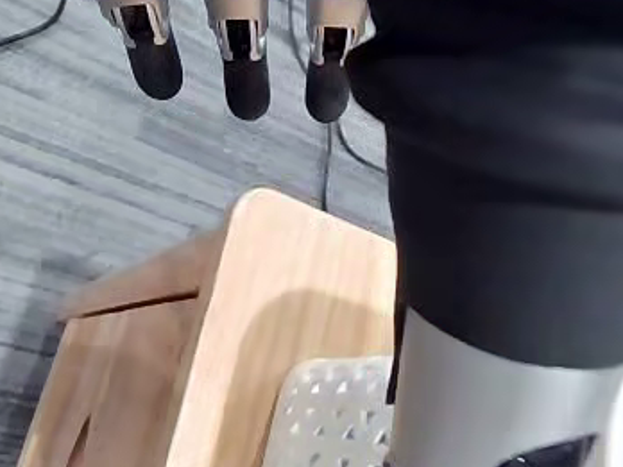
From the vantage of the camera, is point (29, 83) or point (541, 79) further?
point (29, 83)

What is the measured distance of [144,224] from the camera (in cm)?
66.9

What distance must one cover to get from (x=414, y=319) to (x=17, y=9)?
0.723 metres

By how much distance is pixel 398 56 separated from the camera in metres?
0.059

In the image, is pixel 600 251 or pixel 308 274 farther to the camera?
pixel 308 274

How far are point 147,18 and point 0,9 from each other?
0.617m

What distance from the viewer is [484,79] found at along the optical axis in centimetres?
5.2

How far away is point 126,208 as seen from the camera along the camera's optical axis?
2.177 ft

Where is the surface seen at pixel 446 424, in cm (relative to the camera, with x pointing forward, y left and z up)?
(7.3, -1.8, -2.5)

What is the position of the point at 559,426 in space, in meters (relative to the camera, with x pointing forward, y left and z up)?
(0.070, -0.032, -0.025)

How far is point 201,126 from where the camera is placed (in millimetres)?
714

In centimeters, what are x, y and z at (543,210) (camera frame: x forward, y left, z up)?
(5.6, -2.5, 0.2)

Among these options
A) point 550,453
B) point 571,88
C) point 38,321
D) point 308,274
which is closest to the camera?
point 571,88

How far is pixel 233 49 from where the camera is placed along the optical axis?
0.177m

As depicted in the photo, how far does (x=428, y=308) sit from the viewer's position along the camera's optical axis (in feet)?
0.231

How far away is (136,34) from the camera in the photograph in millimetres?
149

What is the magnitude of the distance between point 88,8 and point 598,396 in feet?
2.441

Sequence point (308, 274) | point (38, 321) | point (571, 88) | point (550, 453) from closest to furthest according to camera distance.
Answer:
point (571, 88) < point (550, 453) < point (308, 274) < point (38, 321)

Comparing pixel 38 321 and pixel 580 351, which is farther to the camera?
pixel 38 321

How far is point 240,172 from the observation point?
0.729 meters

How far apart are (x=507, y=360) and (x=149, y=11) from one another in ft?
0.403

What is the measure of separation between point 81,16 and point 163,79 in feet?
1.952

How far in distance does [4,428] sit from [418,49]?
646mm
